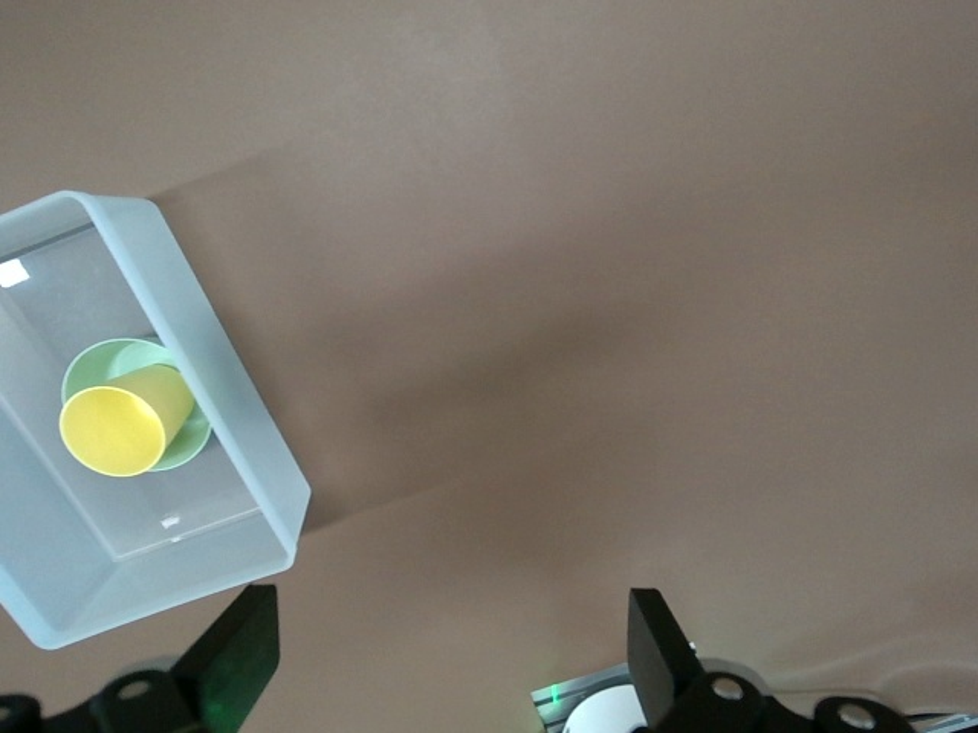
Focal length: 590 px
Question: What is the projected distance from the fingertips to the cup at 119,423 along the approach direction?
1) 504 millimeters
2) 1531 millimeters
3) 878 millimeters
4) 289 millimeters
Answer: 4

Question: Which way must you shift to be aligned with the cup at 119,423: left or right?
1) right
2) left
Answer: 2

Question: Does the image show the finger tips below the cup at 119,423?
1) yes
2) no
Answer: 1

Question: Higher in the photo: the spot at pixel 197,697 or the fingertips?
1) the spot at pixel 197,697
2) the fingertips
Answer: 2

